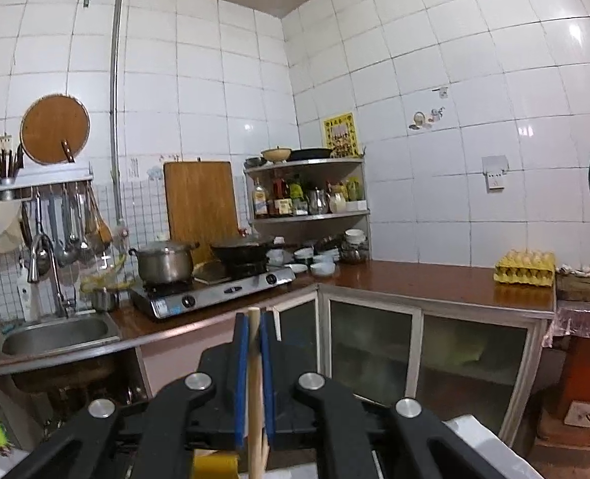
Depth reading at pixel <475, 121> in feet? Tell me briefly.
Approximately 4.5 feet.

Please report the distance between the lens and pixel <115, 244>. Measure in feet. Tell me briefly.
About 4.4 feet.

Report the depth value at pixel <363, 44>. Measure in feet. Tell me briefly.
The depth is 5.7 feet.

